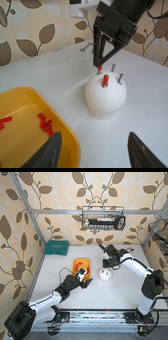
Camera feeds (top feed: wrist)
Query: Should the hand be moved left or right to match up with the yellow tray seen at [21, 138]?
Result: left
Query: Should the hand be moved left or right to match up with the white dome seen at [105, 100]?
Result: right
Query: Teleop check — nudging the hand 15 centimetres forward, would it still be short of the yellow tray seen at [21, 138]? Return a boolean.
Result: false
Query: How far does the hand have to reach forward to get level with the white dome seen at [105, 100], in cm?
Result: 12.3 centimetres
